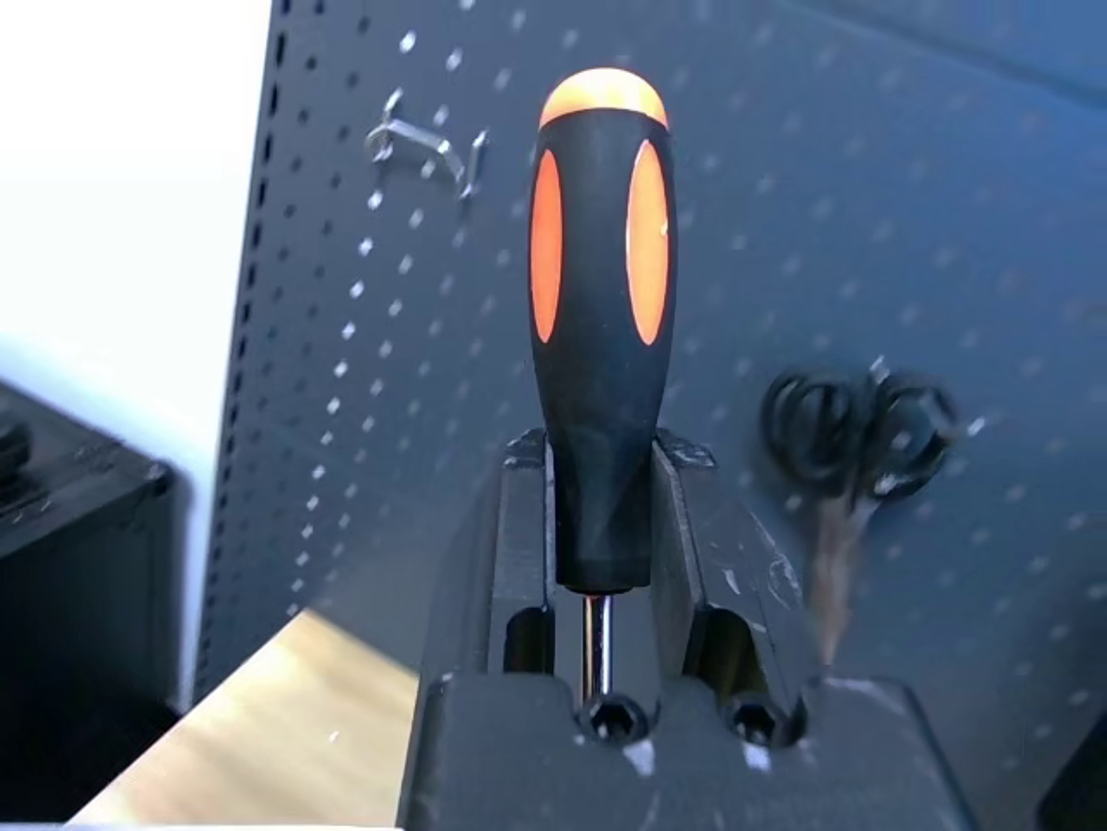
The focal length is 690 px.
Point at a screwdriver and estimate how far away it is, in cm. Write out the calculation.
Pixel: (604, 347)
Endpoints: (538, 384), (663, 384)
Size in the image = 663 - 538 = 125 px
True size ≈ 2.2 cm
Distance = focal length * true size / size in the image = 690 * 2.2 / 125 = 12.1 cm
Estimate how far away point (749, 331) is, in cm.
29.4
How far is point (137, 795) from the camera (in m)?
0.333
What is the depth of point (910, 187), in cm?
25.6
